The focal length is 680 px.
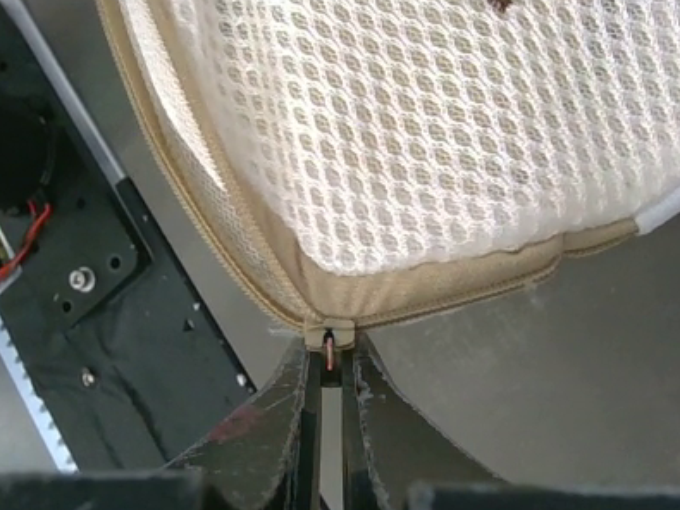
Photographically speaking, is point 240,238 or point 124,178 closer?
point 240,238

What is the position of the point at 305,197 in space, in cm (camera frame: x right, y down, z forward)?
(-0.6, -1.0, 12.0)

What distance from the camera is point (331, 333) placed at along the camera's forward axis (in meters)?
0.121

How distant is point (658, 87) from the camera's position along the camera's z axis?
0.122m

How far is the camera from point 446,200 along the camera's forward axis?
0.393 feet

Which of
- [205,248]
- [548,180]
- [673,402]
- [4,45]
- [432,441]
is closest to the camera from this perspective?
[432,441]

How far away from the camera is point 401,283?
12.0 cm

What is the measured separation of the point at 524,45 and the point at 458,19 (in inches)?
0.51

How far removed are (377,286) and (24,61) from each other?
0.346m

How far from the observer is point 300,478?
7.4cm

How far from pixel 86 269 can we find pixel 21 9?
16.4 centimetres

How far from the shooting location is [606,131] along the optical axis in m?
0.122

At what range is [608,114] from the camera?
0.122m

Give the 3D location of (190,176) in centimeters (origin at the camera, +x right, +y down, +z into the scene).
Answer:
(-2.8, -1.5, 12.9)

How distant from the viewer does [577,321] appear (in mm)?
278

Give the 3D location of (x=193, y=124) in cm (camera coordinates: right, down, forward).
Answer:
(-2.7, -2.4, 12.5)

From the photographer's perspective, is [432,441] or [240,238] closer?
[432,441]

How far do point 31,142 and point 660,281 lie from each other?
1.018ft

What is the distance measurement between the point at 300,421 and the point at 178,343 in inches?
10.59

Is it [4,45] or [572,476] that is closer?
[572,476]

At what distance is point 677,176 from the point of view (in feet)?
0.403

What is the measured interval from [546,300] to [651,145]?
6.65 inches

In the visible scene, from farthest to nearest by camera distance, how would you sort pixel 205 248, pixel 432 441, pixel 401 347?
pixel 205 248, pixel 401 347, pixel 432 441
